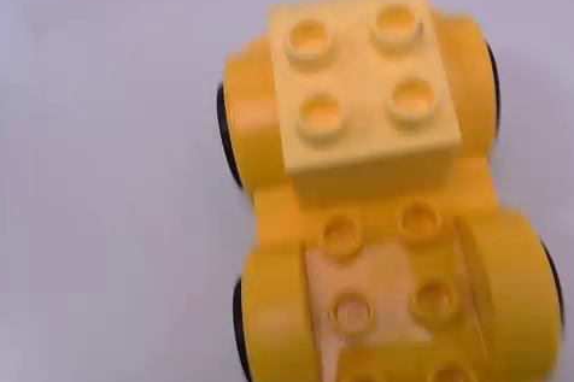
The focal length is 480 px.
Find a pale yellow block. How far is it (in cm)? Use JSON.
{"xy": [367, 98], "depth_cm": 8.7}
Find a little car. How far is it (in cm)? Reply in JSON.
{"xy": [375, 224], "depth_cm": 9.7}
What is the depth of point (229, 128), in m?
0.097
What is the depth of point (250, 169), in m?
0.100
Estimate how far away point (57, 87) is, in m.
0.141
